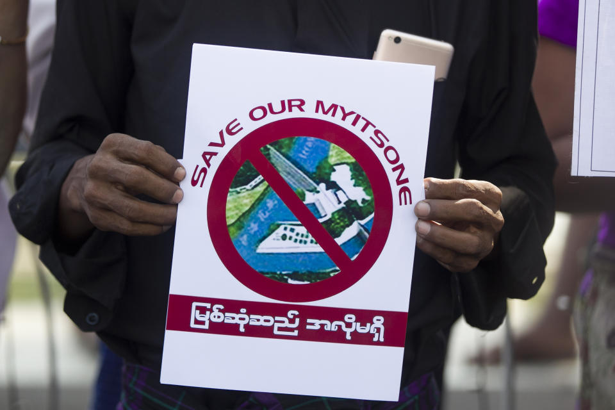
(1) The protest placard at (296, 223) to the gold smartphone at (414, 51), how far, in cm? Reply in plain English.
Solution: The protest placard at (296, 223) and the gold smartphone at (414, 51) are 19.7 centimeters apart.
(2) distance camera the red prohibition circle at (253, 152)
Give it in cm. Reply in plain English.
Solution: The range from the camera to the red prohibition circle at (253, 152) is 93.5 centimeters.
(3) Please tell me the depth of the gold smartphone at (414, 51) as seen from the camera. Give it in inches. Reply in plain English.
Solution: From where the picture was taken, the gold smartphone at (414, 51) is about 38.8 inches away.
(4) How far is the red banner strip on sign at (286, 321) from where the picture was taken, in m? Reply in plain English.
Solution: The red banner strip on sign at (286, 321) is at a depth of 0.950 meters.
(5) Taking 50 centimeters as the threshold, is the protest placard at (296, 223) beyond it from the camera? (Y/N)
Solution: Y.
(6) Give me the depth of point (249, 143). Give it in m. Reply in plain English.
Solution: Measured from the camera, point (249, 143) is 0.936 meters away.
